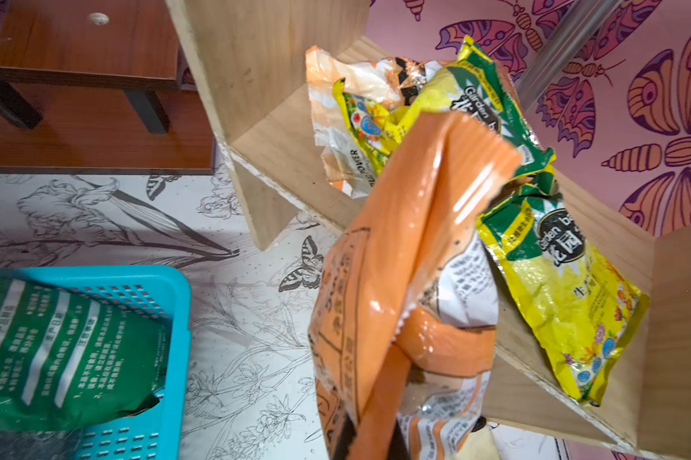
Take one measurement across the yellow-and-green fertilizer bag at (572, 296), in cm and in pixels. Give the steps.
Real size ≈ 13.8 cm
Edges: (502, 200), (617, 359)
Apparent size = √((617 - 502)² + (359 - 200)²) = 196 px
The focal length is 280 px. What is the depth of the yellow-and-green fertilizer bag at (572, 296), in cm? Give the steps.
Distance from the camera = focal length × real size / apparent size = 280 × 13.8 / 196 = 19.7 cm
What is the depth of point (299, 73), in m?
0.248
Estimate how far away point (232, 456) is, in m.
0.320
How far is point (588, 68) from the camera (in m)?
0.444
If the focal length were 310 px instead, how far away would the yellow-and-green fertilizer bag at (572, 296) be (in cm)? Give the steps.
Distance from the camera = focal length × real size / apparent size = 310 × 13.8 / 196 = 21.8 cm
